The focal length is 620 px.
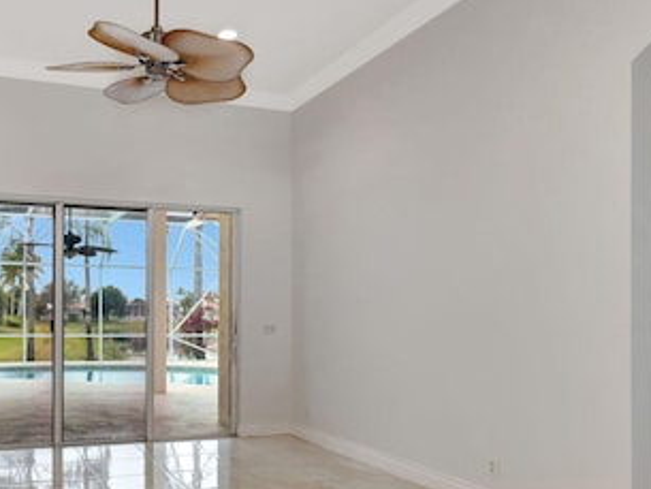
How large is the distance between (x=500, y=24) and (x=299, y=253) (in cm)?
287

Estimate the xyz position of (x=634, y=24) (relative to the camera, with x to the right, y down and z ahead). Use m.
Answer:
(1.45, -1.05, 3.62)

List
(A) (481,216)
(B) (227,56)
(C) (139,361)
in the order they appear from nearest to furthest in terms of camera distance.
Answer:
(B) (227,56), (A) (481,216), (C) (139,361)

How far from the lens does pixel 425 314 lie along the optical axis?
479 cm

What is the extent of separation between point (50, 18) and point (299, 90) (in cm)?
261

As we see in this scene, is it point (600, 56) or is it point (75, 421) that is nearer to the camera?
point (600, 56)

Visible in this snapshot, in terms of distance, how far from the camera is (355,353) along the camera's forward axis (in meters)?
5.52

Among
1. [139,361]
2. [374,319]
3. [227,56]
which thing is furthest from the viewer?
[139,361]

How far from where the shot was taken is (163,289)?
849cm

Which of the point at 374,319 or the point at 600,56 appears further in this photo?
the point at 374,319

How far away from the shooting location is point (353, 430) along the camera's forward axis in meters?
5.46

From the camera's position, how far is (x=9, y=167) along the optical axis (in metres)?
5.29

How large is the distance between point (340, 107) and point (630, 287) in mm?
3171

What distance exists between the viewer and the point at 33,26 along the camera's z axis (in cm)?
474

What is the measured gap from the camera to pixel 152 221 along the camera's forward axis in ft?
19.4

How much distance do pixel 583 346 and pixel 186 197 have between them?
12.4ft

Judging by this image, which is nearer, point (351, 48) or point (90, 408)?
point (351, 48)

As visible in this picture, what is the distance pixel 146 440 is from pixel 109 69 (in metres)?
3.63

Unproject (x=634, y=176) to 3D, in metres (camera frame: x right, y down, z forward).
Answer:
(1.47, -0.31, 3.57)

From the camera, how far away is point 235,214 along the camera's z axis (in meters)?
6.41

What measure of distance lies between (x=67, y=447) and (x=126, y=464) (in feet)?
2.84

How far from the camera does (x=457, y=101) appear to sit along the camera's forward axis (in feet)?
15.3

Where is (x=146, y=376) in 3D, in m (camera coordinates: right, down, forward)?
(-1.77, 1.31, 5.83)
